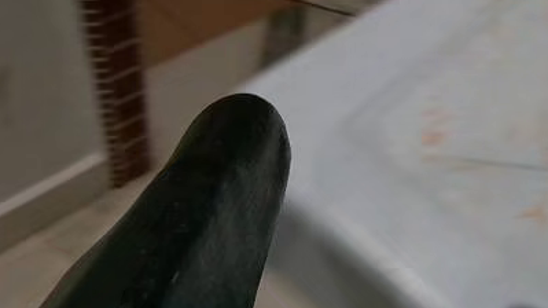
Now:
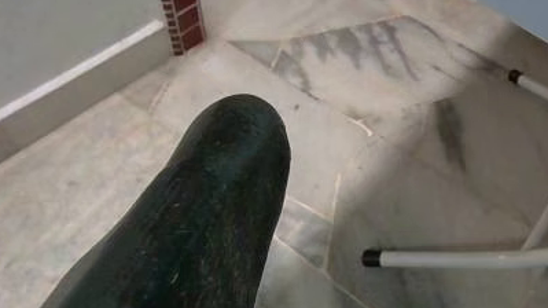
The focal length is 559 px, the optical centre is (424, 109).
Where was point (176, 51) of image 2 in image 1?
[115, 184]
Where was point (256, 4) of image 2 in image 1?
hidden
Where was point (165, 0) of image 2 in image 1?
[110, 134]
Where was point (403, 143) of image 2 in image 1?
hidden
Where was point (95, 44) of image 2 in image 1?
[16, 184]
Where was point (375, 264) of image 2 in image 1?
out of view
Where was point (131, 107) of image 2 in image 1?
[51, 254]
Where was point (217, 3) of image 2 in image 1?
[170, 125]
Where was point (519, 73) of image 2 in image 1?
hidden
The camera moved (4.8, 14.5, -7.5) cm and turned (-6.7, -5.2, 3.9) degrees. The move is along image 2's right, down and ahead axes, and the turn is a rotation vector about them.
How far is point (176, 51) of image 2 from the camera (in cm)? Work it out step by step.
In image 1: (115, 184)
Lens distortion: small
With the camera's turn undone = (115, 184) rotated by (6.7, 5.2, -3.9) degrees = (184, 134)
Disparity in y = 134 - 51 = 83 px
Pixels from centre = 134 - 109 = 25 px
Depth = (focal length × move down - pixels from centre × move ahead) / disparity = (559 × 14.5 - 25 × (-7.5)) / 83 = (8105.5 - (-187.5)) / 83 = 8293 / 83 = 99.9 cm
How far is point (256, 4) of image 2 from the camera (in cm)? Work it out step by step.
In image 1: hidden, so can't triangulate
Depth by eye ≈ 109.8 cm
